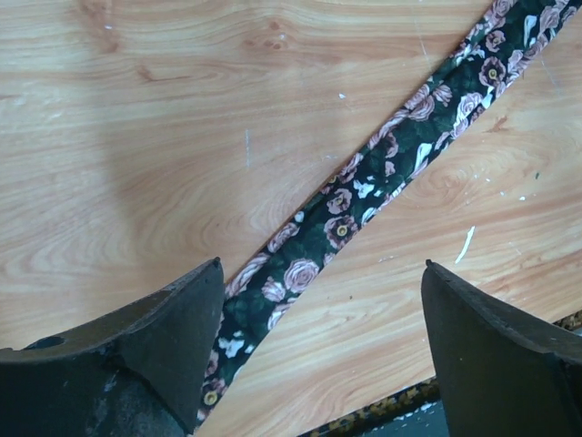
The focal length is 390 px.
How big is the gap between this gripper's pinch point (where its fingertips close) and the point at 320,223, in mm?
105

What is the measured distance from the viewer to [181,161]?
0.750 feet

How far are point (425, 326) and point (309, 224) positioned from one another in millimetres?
144

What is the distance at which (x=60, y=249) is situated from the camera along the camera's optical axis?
0.216 m

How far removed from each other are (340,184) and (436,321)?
0.144 m

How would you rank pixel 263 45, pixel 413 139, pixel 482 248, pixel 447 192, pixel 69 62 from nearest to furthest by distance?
pixel 69 62, pixel 263 45, pixel 413 139, pixel 447 192, pixel 482 248

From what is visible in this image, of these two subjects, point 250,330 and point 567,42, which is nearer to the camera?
point 250,330

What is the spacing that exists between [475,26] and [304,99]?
0.143m

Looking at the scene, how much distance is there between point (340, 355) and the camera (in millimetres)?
290

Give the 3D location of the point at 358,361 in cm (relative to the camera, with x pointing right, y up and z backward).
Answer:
(5.2, -11.0, -29.6)

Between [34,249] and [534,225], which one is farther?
[534,225]

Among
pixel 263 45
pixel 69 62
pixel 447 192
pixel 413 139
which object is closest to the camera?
pixel 69 62

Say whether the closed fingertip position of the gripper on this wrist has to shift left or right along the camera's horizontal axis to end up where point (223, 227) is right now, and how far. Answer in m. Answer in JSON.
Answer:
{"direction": "left", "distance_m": 0.053}

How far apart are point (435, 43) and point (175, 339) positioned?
264mm

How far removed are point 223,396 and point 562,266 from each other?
0.334 m

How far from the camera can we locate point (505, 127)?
306 mm

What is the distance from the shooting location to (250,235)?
0.250m

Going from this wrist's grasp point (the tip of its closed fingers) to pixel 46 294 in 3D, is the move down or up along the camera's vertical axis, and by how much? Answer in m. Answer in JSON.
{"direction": "down", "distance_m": 0.021}

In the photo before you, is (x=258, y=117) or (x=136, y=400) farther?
(x=258, y=117)

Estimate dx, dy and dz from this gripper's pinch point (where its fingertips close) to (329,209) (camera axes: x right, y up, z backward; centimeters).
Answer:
(1.3, 2.4, -10.4)

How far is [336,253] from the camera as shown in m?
0.259

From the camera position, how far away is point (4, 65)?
0.639 ft

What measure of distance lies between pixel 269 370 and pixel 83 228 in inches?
5.81

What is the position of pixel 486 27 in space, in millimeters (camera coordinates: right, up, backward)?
(143, 139, -274)

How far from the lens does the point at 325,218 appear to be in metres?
0.252

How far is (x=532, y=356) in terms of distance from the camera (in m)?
0.067

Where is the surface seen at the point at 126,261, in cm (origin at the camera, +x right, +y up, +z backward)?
(-9.1, -2.4, -22.8)
